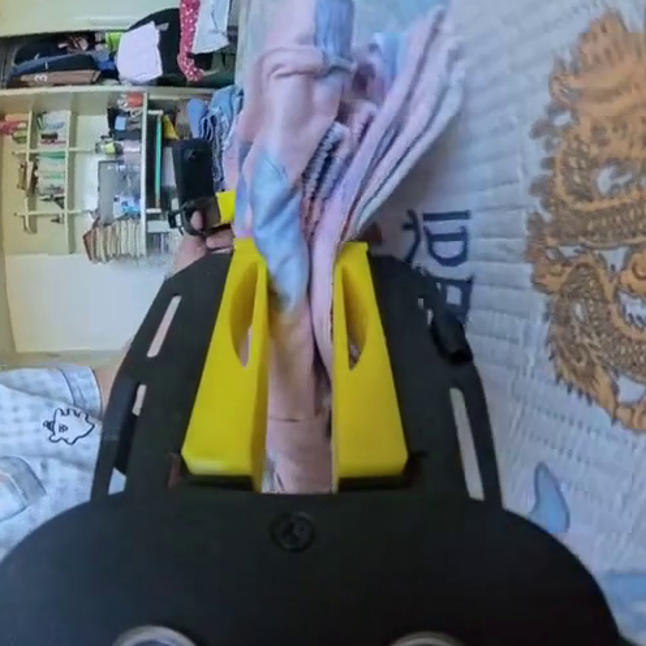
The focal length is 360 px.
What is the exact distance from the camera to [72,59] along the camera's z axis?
1826 millimetres

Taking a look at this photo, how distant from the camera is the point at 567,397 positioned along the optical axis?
0.515 feet

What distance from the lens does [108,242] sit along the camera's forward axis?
254.5 cm

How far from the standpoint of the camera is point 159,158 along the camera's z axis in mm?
2497

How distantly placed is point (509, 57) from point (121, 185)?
3.19 metres

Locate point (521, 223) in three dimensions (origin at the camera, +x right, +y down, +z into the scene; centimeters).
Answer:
(10.5, -4.8, 17.2)

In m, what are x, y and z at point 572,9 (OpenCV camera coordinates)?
(0.122, -0.135, 0.105)

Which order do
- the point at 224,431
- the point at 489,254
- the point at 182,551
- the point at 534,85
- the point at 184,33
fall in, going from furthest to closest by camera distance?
the point at 184,33
the point at 489,254
the point at 534,85
the point at 224,431
the point at 182,551

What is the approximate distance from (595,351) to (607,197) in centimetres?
6.7

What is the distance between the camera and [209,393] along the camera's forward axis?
2.90 inches

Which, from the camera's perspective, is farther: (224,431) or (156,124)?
(156,124)

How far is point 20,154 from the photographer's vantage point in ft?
7.43

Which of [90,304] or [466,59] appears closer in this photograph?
[466,59]

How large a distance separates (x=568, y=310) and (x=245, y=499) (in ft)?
0.55

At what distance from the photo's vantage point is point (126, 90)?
208.2 centimetres

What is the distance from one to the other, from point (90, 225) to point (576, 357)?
3442mm

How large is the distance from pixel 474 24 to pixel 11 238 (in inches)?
148.85

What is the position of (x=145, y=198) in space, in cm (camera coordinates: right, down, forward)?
(-140.7, -94.7, 254.4)

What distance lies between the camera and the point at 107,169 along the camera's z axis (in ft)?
8.31

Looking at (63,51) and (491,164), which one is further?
(63,51)

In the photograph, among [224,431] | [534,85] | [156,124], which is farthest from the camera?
[156,124]

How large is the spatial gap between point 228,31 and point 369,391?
1.84 metres

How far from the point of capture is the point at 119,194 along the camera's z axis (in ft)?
8.62
